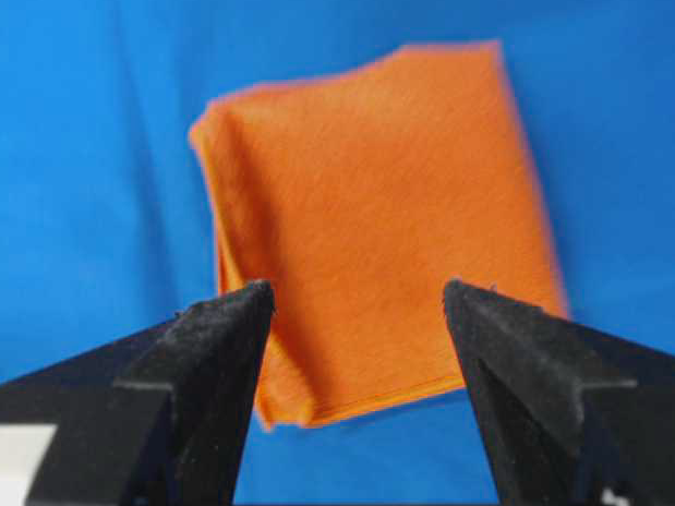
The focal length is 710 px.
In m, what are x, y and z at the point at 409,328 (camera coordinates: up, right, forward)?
(-0.032, 0.030, 0.297)

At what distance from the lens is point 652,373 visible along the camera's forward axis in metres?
0.09

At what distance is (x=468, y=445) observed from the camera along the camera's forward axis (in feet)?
0.95

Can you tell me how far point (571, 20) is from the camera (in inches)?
13.07

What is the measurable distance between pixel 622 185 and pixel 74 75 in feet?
0.87

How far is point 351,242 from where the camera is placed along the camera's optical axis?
30.9 cm

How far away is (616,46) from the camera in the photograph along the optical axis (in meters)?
0.33

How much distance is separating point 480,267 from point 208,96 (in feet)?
0.50

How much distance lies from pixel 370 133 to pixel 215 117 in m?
0.07

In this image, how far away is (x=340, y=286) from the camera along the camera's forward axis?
304 millimetres

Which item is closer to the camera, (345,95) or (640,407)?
(640,407)

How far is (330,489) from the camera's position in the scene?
0.956 ft

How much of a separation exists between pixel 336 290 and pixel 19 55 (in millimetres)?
204

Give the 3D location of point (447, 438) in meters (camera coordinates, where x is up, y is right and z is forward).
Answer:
(-0.077, 0.046, 0.292)

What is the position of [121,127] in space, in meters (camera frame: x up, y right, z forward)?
(0.060, -0.104, 0.341)

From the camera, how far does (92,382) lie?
0.09 meters

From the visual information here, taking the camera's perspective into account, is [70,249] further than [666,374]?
Yes

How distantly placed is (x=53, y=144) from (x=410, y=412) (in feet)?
0.69

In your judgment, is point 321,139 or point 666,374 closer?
point 666,374

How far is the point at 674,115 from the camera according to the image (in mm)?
315

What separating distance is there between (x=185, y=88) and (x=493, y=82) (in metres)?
0.14
